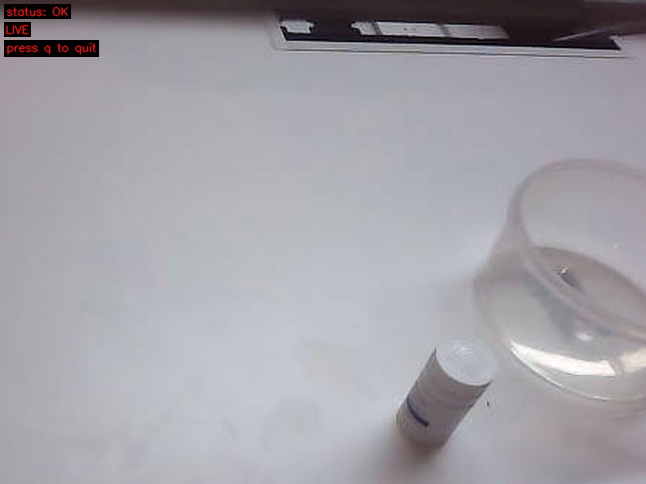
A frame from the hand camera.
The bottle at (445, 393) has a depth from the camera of 13 in.
